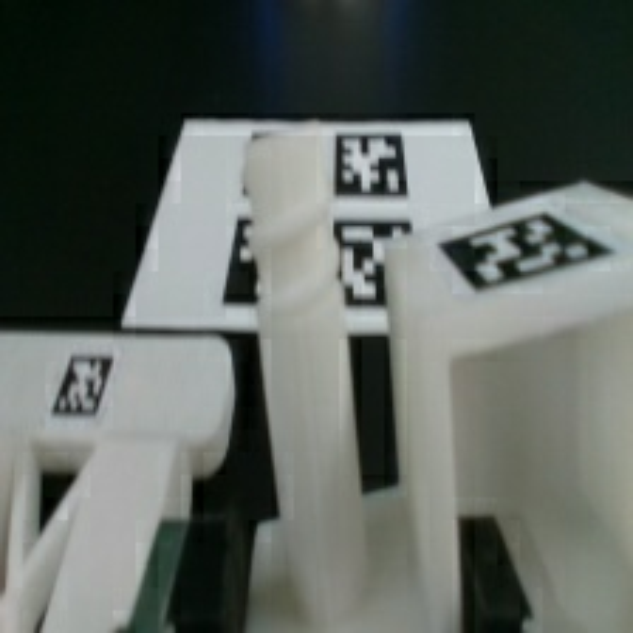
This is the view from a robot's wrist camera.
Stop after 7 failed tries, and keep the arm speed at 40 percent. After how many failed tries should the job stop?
It should stop after 7 failed tries.
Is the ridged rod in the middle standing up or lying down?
Standing up
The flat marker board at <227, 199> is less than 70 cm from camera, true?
Yes.
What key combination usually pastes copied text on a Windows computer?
Ctrl+V
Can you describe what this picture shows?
A close view of several white parts, including a ridged post in the middle, with a white sheet of black-and-white square markers behind them on a dark surface.
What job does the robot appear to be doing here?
Putting white parts together
